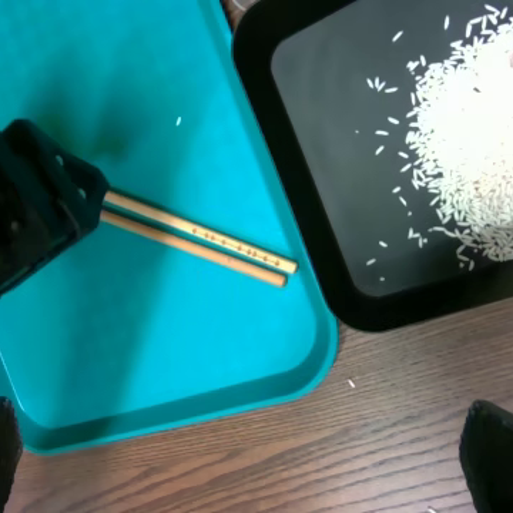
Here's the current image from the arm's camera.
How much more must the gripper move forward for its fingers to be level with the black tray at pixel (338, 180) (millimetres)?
Roughly 199 mm.
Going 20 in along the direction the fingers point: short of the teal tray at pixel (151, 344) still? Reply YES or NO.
NO
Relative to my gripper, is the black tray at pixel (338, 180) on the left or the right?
Hmm, right.
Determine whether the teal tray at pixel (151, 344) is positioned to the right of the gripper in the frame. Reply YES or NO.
NO
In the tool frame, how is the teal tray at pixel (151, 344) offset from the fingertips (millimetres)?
Move 65 mm to the left, 130 mm down and 210 mm forward.
